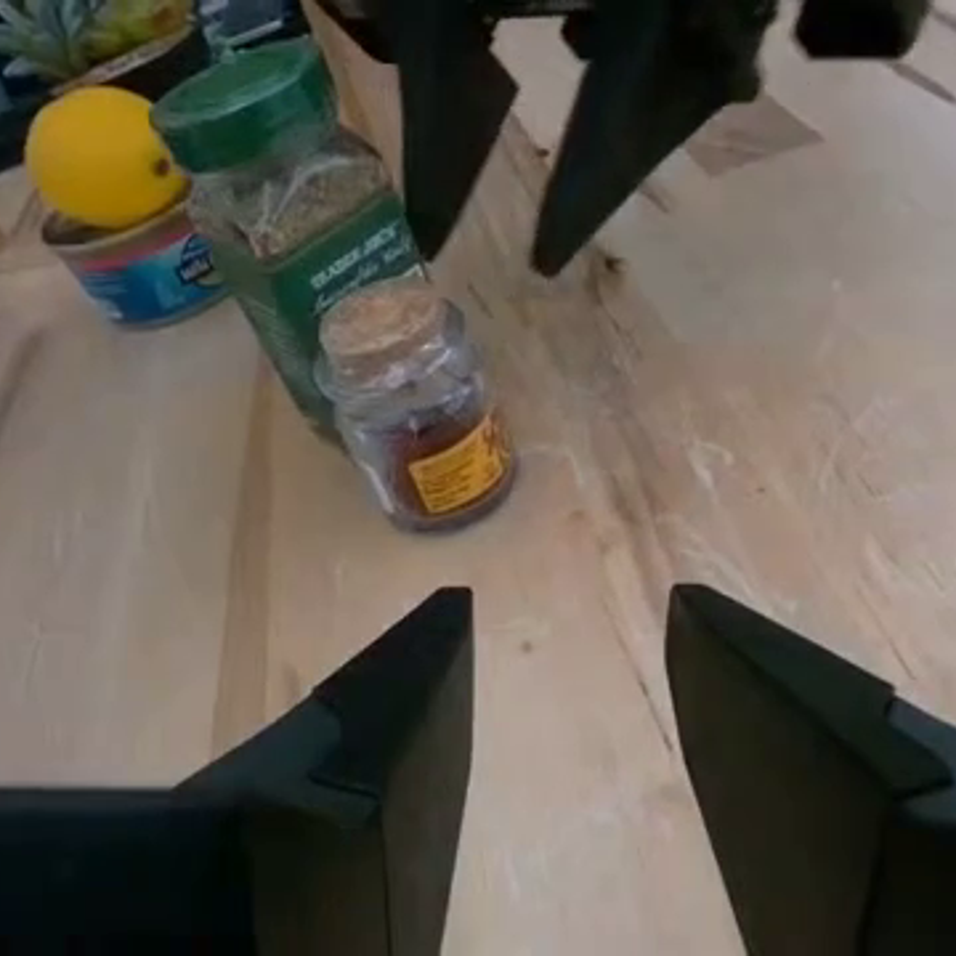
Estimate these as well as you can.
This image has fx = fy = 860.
Input: What's the cork stopper's width in centimeters?
Output: About 3.2 cm.
